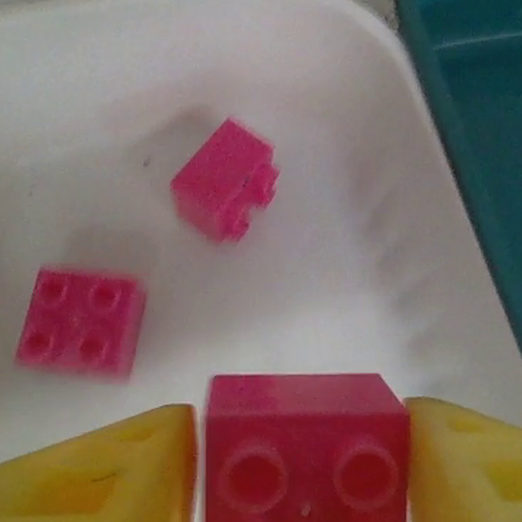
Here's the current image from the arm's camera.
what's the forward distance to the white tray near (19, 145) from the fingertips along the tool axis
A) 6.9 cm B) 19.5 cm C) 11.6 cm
C
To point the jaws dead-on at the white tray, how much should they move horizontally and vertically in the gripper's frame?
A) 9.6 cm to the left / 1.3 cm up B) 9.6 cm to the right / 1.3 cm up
A
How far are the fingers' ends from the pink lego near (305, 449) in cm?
1.4 cm
